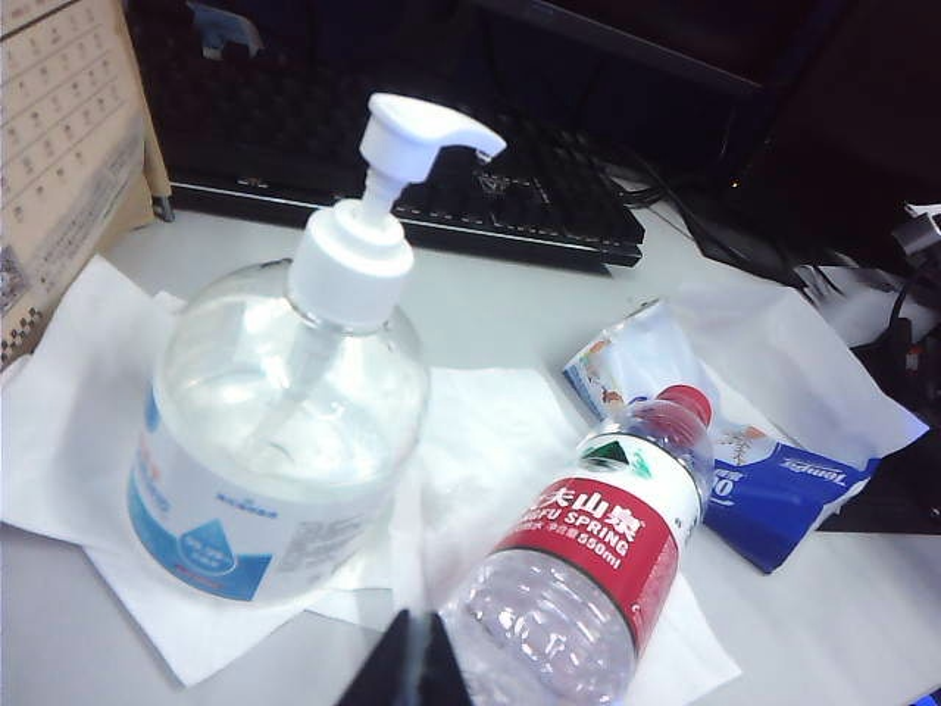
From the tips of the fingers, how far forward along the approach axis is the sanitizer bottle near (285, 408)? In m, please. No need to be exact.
0.09 metres
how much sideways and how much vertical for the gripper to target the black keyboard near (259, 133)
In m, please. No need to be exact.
0.12 metres to the left, 0.00 metres up
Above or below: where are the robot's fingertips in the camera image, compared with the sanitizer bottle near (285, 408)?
below
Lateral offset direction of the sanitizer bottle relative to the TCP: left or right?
left
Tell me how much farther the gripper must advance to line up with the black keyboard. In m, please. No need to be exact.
0.33 metres
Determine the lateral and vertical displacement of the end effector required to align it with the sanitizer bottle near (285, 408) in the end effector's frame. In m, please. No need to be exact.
0.05 metres to the left, 0.02 metres down
